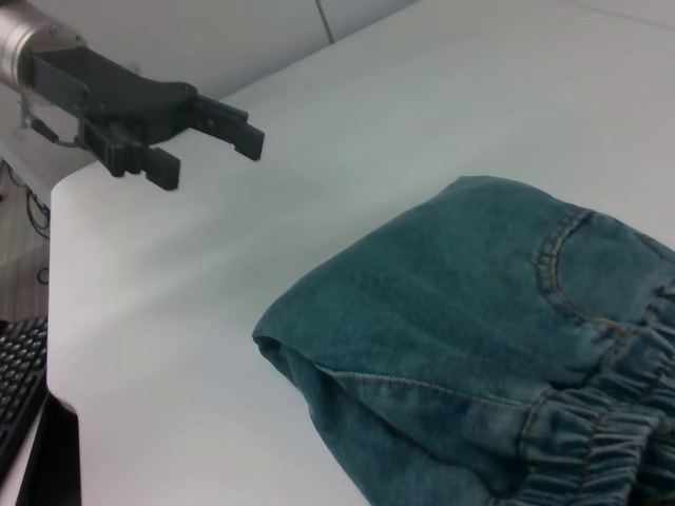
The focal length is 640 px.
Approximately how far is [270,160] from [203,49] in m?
0.245

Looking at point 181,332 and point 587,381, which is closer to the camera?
point 587,381

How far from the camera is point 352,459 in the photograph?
330 millimetres

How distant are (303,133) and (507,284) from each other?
1.151 ft

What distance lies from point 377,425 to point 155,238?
342 millimetres

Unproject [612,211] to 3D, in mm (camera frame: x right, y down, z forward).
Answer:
(171, -28, 411)

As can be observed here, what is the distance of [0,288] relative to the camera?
2.440 m

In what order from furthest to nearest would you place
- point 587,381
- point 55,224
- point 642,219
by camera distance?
point 55,224
point 642,219
point 587,381

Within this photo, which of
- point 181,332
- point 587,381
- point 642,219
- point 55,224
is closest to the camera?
point 587,381

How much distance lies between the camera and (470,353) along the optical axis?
1.156 ft

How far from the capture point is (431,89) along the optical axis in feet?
2.107

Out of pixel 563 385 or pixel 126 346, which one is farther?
pixel 126 346

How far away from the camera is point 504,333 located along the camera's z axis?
0.358 m

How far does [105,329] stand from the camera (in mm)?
512

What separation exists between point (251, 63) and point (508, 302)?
22.82 inches

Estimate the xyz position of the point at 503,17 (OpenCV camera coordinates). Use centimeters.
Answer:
(17.7, -26.4, 71.6)

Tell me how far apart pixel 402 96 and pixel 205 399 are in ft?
1.253

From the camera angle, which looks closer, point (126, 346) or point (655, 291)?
point (655, 291)

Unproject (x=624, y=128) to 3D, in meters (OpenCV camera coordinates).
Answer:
(0.207, -0.094, 0.475)

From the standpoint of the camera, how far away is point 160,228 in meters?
0.613

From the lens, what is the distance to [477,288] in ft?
1.286

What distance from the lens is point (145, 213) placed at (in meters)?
0.650

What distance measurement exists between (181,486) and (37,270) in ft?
7.694
